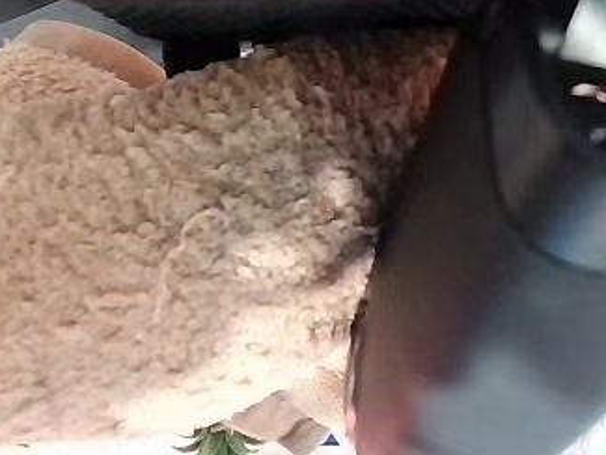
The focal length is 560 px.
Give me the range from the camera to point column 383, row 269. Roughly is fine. 3 inches
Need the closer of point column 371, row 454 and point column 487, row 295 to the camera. point column 487, row 295
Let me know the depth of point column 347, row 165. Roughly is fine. 3 inches
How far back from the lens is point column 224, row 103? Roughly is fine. 3 inches
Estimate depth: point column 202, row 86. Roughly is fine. 3 inches
